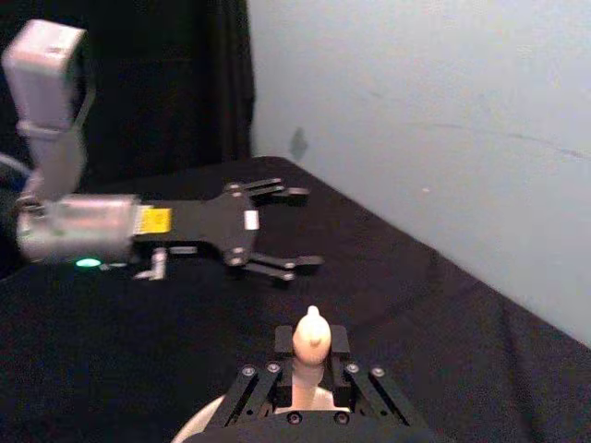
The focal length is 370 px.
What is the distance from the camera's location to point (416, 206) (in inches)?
20.36

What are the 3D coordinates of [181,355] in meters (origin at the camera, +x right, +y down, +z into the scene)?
(-0.107, 0.128, 0.347)

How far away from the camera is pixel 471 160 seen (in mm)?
425

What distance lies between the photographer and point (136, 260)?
0.293m

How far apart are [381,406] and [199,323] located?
0.300 m

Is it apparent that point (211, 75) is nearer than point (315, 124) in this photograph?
No

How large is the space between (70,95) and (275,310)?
288mm

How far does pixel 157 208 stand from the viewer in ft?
0.977

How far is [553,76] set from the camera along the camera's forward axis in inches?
13.03

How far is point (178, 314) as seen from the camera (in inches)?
15.55

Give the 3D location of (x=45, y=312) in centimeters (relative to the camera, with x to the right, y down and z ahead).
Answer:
(-26.7, 9.8, 38.8)

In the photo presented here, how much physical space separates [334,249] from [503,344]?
0.225 meters

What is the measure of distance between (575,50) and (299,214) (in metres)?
0.386

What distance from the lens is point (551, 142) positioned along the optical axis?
0.346 m

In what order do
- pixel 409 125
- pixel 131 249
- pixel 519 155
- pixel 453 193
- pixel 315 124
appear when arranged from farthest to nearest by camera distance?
pixel 315 124 > pixel 409 125 > pixel 453 193 > pixel 519 155 > pixel 131 249

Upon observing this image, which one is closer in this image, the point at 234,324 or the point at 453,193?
the point at 234,324

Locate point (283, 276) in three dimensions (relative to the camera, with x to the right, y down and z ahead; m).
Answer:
(-0.007, 0.042, 0.279)

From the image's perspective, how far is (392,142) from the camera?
527 mm

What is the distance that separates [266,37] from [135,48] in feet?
0.902

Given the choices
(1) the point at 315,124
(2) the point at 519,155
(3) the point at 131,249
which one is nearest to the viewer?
(3) the point at 131,249

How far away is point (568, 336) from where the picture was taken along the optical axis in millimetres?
363

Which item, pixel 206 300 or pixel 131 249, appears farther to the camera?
pixel 206 300

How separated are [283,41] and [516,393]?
67.2 cm
